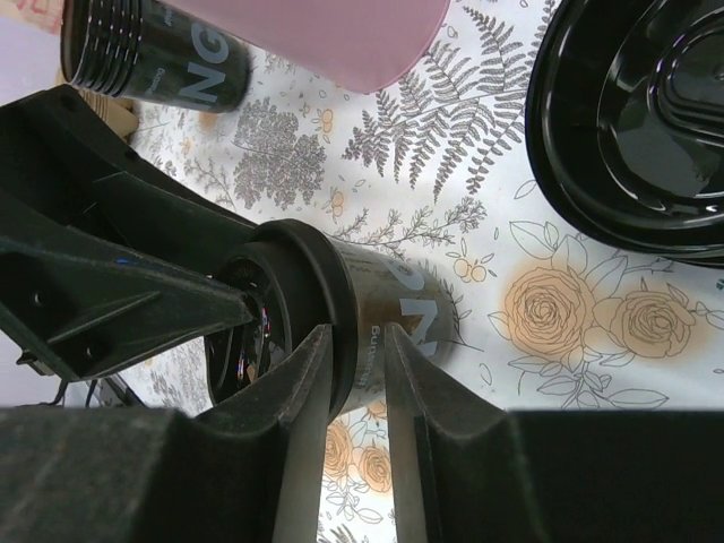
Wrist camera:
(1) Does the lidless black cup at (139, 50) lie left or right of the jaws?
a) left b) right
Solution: a
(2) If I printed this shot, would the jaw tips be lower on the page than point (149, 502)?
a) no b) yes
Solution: a
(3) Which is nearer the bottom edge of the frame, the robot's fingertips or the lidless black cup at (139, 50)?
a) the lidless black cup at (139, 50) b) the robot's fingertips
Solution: b
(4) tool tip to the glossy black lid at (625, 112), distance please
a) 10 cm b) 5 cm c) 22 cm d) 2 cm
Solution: a
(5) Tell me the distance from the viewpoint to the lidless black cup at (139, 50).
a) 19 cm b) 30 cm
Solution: b
